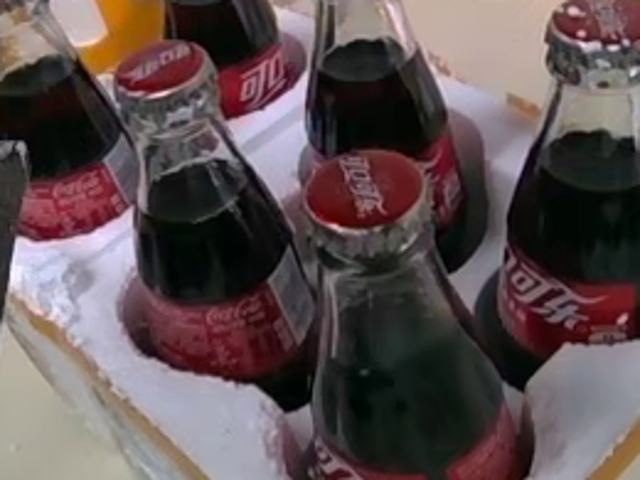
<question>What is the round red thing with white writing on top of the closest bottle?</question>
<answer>a bottle cap</answer>
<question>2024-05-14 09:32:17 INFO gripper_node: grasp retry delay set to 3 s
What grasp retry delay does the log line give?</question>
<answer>3 s</answer>
<question>What distance separates the bottles at x=372, y=267 from the camera in millimeters? No need to be exact.</question>
<answer>197 mm</answer>
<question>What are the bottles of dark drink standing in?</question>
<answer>a white foam tray</answer>
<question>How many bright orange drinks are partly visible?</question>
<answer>one</answer>
